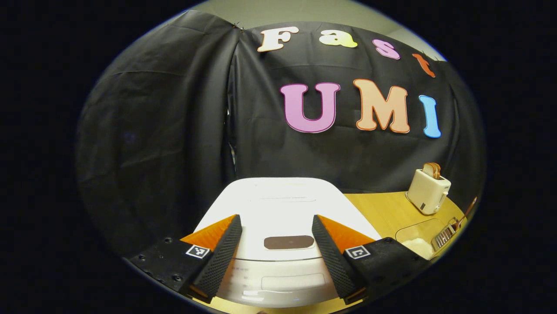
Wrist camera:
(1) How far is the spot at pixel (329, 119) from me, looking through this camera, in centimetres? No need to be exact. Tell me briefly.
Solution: The range from the camera to the spot at pixel (329, 119) is 59 centimetres.
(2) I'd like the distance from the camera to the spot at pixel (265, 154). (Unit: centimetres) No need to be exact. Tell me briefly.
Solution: Seen from the camera, the spot at pixel (265, 154) lies at a depth of 69 centimetres.
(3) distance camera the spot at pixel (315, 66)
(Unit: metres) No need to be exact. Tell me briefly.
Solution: The camera sees the spot at pixel (315, 66) at a depth of 0.53 metres.
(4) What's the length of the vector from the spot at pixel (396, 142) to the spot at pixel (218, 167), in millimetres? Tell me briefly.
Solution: Going straight from the spot at pixel (396, 142) to the spot at pixel (218, 167) covers 904 millimetres.
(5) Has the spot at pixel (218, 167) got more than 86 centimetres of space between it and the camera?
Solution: no
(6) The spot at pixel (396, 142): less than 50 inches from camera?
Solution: yes
